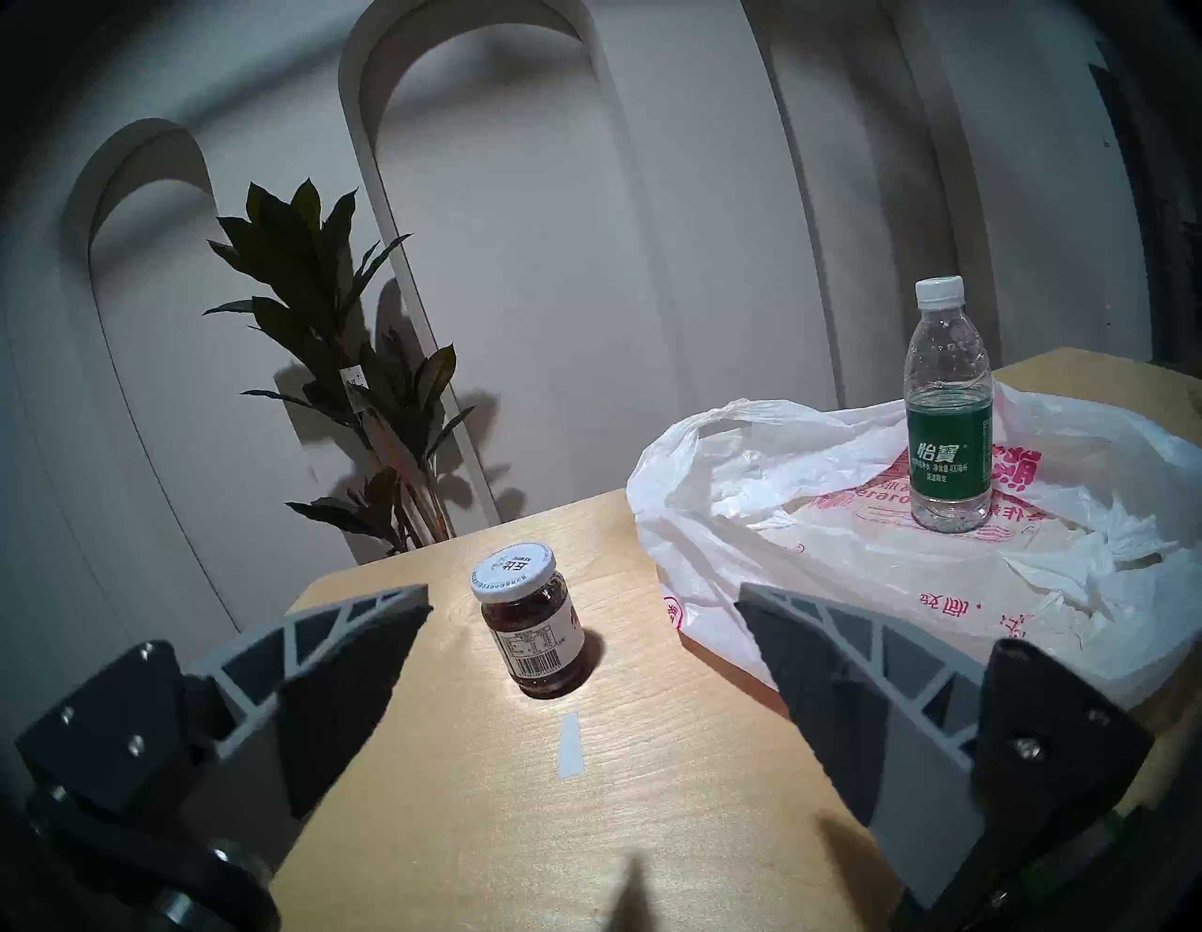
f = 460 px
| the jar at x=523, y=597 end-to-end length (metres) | 0.105 |
